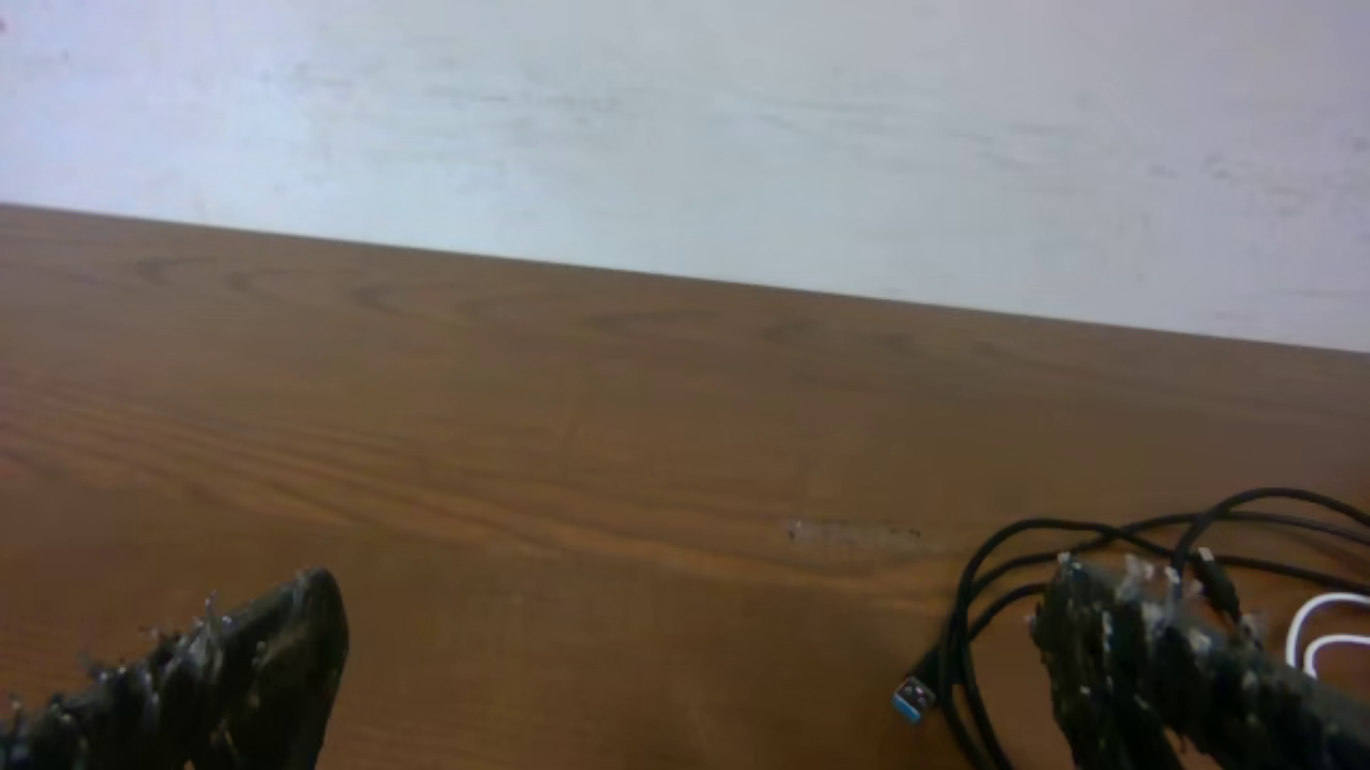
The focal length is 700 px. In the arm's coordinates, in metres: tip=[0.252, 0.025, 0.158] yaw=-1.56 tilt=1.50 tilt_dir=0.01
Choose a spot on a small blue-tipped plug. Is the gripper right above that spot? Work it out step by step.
Small blue-tipped plug: pixel (912, 700)
Going straight down, the gripper lands: below the image
Offset right in the image: about 0.096 m
Offset up in the image: about 0.113 m
Image right, in the arm's axes = (cos(yaw), sin(yaw)) = (cos(-1.56), sin(-1.56)) = (0.011, -1.000)
Image up, in the arm's axes = (-sin(yaw), cos(yaw)) = (1.000, 0.011)
Move = offset right * image right + offset up * image up = 0.096 * (0.011, -1.000) + 0.113 * (1.000, 0.011) = (0.114, -0.095) m
New position = tip + move = (0.252, 0.025) + (0.114, -0.095) = (0.366, -0.070) m
Distance to move = sqrt(0.114^2 + (-0.095)^2) = 0.148 m
Lined up (within 0.02 m)? 0.148 >= 0.02, so no
